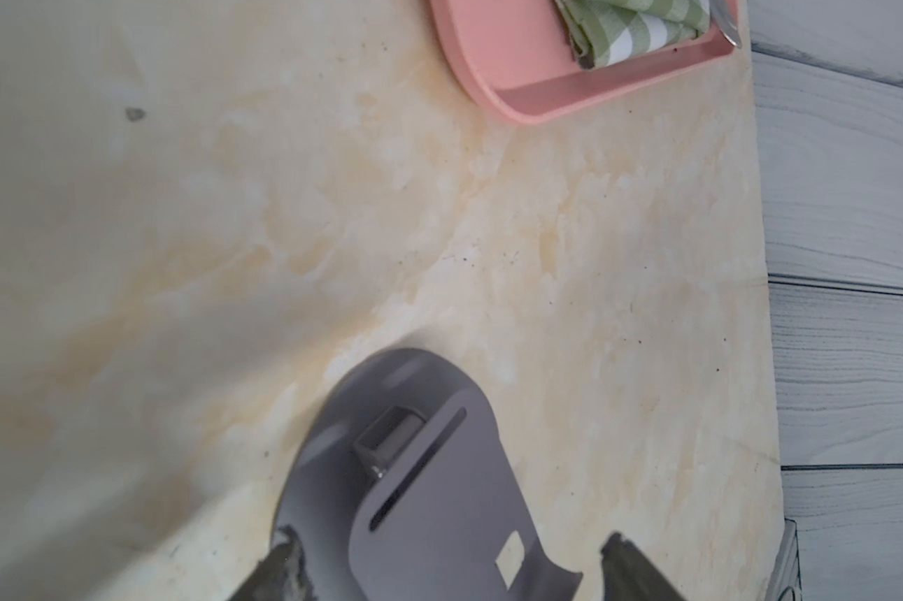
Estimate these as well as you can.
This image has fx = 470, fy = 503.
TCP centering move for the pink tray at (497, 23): right 19 mm; up 92 mm
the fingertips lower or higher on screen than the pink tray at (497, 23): lower
